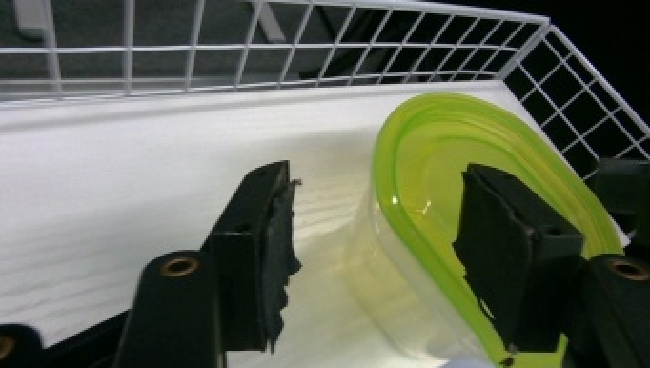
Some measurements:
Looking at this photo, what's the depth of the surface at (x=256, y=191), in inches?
3.5 in.

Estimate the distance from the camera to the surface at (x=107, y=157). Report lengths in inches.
10.0 in.

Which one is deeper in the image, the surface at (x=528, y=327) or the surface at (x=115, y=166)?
The surface at (x=115, y=166).

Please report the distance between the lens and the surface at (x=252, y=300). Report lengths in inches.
2.9 in.

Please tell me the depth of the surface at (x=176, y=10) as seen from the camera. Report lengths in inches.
53.2 in.

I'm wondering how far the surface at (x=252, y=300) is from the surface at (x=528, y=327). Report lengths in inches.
2.0 in.

